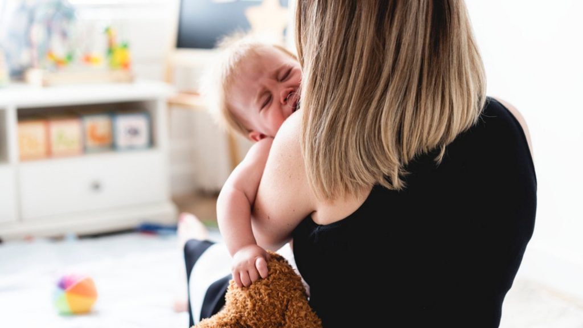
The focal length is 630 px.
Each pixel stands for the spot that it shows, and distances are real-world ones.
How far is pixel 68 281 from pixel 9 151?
31.1 inches

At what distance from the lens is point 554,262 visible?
1873 mm

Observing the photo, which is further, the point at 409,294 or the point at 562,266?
the point at 562,266

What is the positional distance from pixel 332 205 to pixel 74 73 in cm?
189

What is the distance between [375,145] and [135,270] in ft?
4.41

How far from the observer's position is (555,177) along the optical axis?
183 centimetres

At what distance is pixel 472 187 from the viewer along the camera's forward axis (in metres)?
0.91

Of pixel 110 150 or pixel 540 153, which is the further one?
pixel 110 150

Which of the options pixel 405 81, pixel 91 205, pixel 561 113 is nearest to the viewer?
pixel 405 81

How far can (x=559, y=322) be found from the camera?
1628mm

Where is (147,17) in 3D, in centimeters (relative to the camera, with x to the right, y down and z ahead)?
(-66, -67, 288)

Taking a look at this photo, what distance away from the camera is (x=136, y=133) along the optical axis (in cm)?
250

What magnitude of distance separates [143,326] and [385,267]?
86 cm

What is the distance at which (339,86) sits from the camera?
87 centimetres

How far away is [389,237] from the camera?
914 mm

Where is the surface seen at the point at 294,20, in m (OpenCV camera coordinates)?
(0.00, -0.21, 0.91)

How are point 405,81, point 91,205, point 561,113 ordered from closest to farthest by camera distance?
point 405,81, point 561,113, point 91,205

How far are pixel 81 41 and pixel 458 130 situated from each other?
2113 mm

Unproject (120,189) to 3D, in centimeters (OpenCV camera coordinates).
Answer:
(-66, 10, 246)

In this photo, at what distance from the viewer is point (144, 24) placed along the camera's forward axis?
2.87 metres

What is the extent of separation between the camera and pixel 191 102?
8.38 feet

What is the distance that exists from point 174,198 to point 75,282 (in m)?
1.33

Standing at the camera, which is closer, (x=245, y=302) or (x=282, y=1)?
(x=245, y=302)
